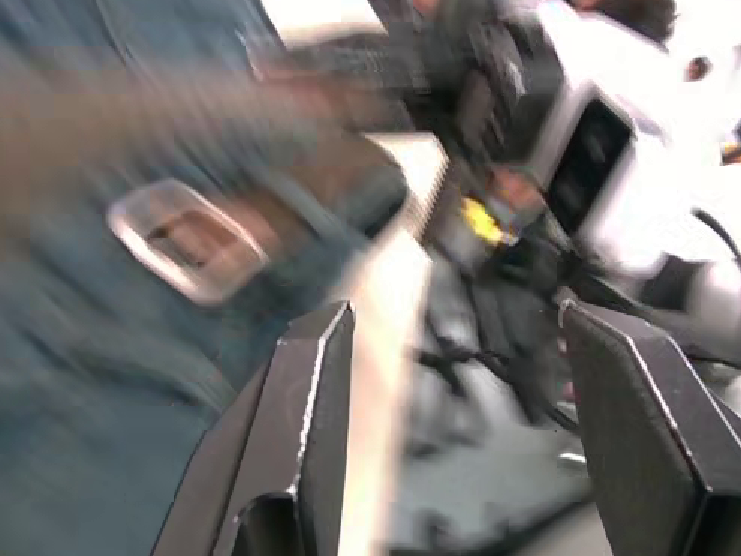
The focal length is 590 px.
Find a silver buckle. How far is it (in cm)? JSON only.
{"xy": [141, 219], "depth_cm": 21.7}
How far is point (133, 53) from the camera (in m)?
0.26
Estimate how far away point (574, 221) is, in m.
0.18
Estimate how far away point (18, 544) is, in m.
0.15
